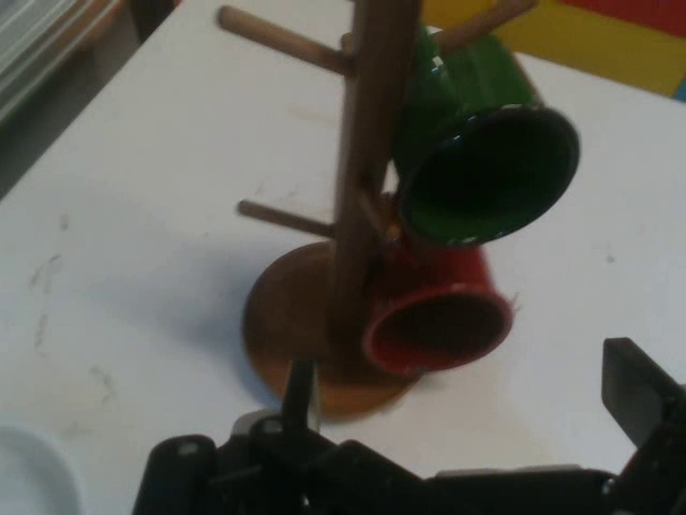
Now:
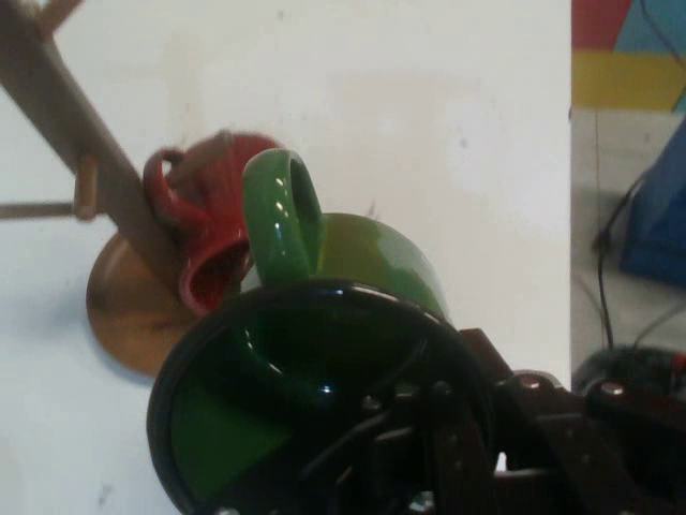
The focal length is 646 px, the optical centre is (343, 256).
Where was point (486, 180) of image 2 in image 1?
[629, 299]
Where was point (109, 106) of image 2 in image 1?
[286, 141]
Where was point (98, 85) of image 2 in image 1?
[279, 119]
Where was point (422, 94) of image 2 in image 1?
[578, 205]
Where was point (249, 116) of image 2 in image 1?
hidden
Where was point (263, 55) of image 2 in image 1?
hidden
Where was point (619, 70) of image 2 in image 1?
out of view
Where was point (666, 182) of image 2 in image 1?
out of view
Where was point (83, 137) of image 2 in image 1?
[375, 162]
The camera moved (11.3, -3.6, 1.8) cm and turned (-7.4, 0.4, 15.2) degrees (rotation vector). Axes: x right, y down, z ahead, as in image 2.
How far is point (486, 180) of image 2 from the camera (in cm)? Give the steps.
In image 1: (629, 299)
Lens distortion: small
Corrected for the turn = (629, 299) rotated by (7.4, -0.4, -15.2) degrees = (616, 140)
Shift in x = 616 − 486 = 130 px
Pixels from centre = 616 − 343 = 273 px
Depth = (focal length × move right − pixels from centre × move ahead) / shift = (646 × 11.3 − 273 × 1.8) / 130 = (7299.8 − 491.4) / 130 = 6808.4 / 130 = 52.4 cm
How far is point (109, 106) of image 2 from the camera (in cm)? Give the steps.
In image 1: (286, 141)
Lens distortion: small
Corrected for the turn = (286, 141) rotated by (7.4, -0.4, -15.2) degrees = (239, 74)
Shift in x = 239 − 109 = 130 px
Pixels from centre = 239 − 343 = -104 px
Depth = (focal length × move right − pixels from centre × move ahead) / shift = (646 × 11.3 − (-104) × 1.8) / 130 = (7299.8 − (-187.2)) / 130 = 7487 / 130 = 57.6 cm
